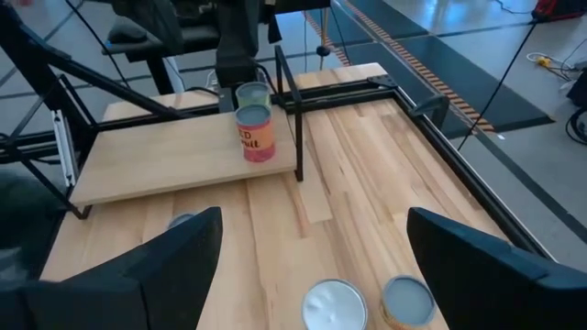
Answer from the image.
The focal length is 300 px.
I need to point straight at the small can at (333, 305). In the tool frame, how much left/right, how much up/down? It's 1.4 in right and 7.6 in down in the gripper's frame.
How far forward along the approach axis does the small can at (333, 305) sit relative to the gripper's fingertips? Roughly 5.9 in ahead of the tips.
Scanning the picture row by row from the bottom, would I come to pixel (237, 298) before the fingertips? Yes.
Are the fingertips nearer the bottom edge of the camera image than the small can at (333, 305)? No.
